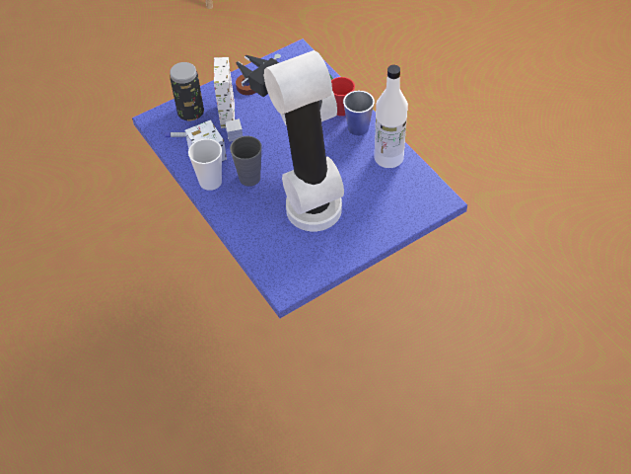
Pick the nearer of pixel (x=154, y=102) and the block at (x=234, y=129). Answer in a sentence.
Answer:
The block at (x=234, y=129) sits closer.
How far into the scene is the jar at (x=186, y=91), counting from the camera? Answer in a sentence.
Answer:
I'd estimate 7.6 feet.
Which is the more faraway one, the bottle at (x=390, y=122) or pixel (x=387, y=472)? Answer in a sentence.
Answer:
That's pixel (x=387, y=472).
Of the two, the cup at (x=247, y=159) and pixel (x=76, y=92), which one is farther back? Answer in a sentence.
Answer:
It would be pixel (x=76, y=92).
